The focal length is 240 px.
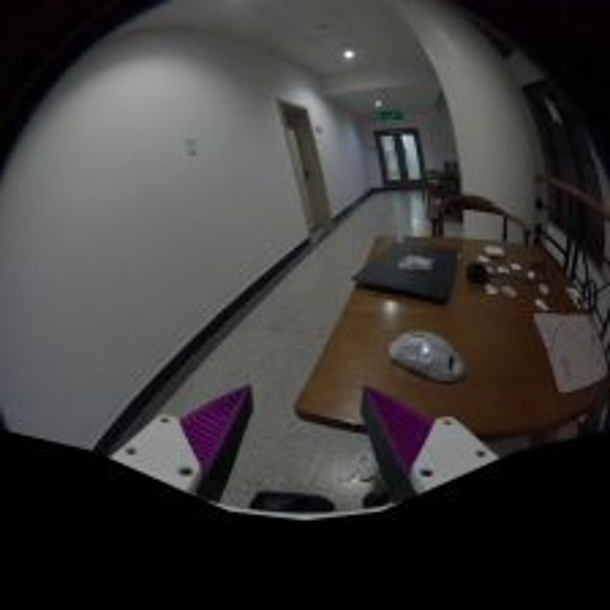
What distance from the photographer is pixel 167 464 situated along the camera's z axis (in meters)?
0.060

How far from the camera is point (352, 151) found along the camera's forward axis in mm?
4782

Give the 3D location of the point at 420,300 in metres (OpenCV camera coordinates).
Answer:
(0.241, -0.007, 0.459)

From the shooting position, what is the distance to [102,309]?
1.018 meters

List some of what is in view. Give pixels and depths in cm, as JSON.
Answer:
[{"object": "speckled floor", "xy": [260, 341], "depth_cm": 172.9}, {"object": "wooden table", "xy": [368, 363], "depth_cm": 35.4}, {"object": "grey computer mouse", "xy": [426, 352], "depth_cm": 30.9}]

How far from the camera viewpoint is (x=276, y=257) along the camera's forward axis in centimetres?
260.6

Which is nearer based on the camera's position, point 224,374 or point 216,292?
point 224,374

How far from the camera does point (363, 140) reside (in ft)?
18.022

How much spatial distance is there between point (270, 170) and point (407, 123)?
5190 mm

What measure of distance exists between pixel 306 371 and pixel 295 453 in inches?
20.78

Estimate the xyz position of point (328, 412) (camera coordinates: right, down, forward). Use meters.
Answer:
(0.030, 0.145, 0.296)

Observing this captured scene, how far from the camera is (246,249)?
7.088ft

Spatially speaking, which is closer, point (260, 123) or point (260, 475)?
point (260, 475)

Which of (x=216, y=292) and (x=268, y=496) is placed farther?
(x=216, y=292)

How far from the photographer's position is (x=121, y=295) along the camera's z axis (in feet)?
3.734

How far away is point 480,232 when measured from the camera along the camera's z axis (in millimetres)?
1506

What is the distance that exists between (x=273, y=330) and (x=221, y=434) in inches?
68.34

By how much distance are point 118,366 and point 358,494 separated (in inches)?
59.28
